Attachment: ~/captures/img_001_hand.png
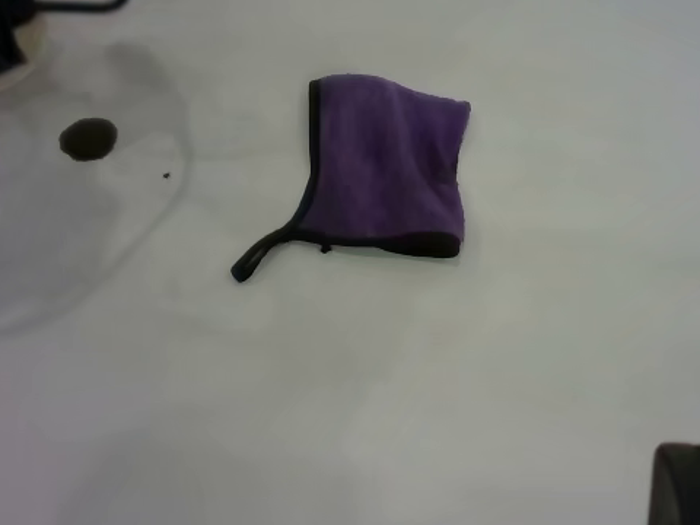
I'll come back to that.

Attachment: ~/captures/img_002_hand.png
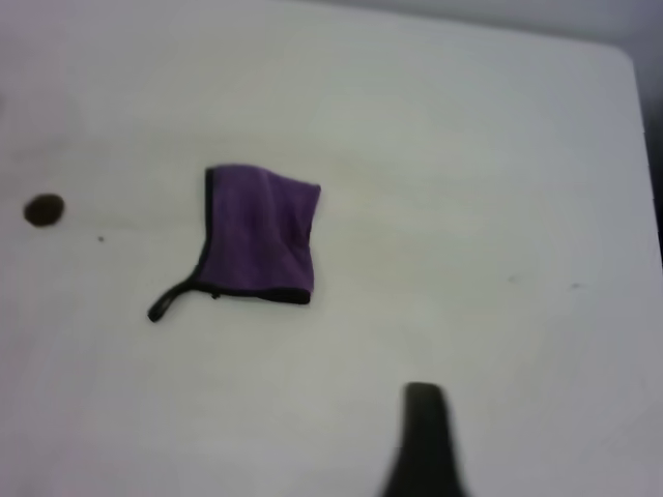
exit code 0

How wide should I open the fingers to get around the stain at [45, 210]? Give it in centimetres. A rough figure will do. I'd estimate 3 centimetres.
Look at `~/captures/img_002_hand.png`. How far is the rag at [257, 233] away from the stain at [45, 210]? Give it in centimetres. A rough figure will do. Looks like 19 centimetres.
